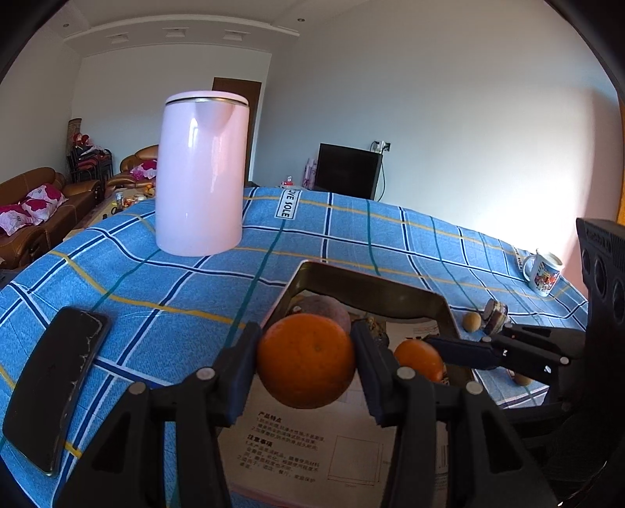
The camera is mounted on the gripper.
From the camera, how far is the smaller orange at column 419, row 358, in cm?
Roughly 12.0 cm.
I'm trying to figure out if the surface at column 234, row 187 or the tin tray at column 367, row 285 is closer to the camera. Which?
That's the tin tray at column 367, row 285.
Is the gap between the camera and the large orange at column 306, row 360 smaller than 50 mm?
No
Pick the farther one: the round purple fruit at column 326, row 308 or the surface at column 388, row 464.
the round purple fruit at column 326, row 308
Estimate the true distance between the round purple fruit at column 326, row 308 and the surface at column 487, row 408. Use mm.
130 mm or so.
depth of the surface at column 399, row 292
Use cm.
Its depth is about 22.0 cm.
